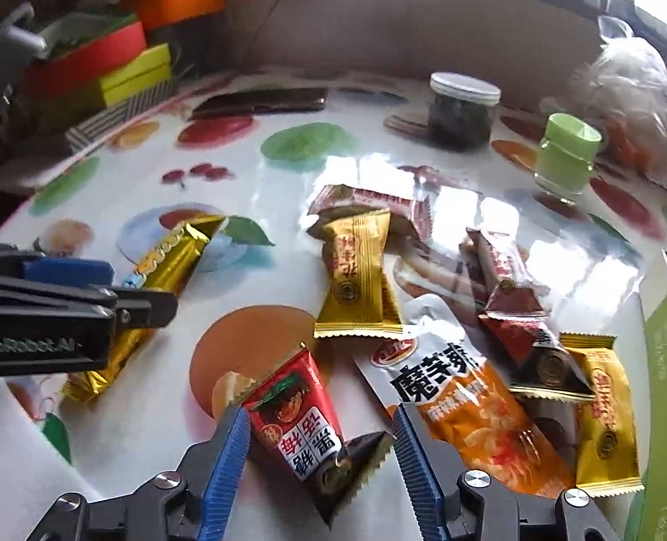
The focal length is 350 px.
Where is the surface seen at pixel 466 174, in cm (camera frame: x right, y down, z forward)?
(10.9, -8.2, 26.9)

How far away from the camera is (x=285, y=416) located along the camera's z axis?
11.6 centimetres

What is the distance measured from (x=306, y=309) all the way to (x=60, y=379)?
0.14 metres

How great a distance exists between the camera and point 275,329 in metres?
0.16

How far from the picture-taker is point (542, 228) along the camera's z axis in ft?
0.73

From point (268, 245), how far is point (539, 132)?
15.58 inches

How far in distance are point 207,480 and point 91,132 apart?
51.6 centimetres

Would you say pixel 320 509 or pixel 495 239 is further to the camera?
pixel 495 239

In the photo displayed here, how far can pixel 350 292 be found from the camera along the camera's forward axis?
0.16 m

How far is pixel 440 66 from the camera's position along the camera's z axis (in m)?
0.50

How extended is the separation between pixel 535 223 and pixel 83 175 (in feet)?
1.42

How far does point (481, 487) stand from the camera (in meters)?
0.07

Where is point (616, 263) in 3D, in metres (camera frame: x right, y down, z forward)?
(0.211, -0.015, 0.200)

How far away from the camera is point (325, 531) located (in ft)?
0.32

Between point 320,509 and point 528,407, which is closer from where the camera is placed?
point 320,509

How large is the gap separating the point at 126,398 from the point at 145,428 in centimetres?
2.0

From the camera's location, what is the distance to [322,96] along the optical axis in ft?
1.25

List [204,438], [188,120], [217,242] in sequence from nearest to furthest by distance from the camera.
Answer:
[204,438]
[217,242]
[188,120]

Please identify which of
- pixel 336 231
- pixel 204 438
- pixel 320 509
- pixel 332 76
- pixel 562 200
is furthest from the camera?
pixel 332 76

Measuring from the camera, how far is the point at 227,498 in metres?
0.07

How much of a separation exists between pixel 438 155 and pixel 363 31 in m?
0.38

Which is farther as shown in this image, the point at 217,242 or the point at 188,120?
the point at 188,120

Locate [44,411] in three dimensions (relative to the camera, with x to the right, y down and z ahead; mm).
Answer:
(-149, 66, 123)
